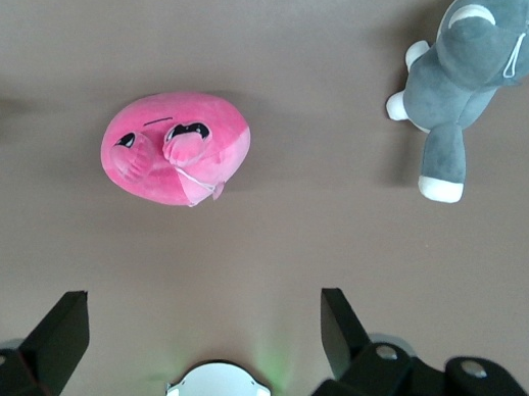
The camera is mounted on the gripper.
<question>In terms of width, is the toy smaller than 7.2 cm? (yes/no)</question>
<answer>no</answer>
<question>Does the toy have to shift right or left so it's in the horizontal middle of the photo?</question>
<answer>right</answer>
